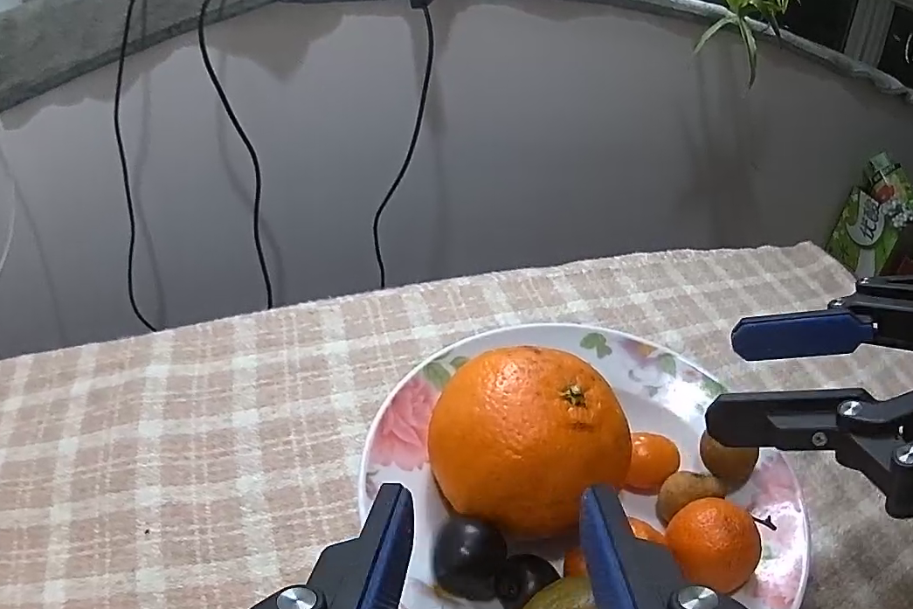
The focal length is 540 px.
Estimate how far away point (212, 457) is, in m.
0.210
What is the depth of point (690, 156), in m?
0.558
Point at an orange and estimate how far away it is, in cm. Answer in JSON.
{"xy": [529, 428], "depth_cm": 16.8}
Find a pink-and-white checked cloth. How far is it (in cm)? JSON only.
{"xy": [238, 464], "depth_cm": 21.1}
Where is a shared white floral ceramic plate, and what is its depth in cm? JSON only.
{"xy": [665, 392], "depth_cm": 24.4}
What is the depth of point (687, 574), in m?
0.166
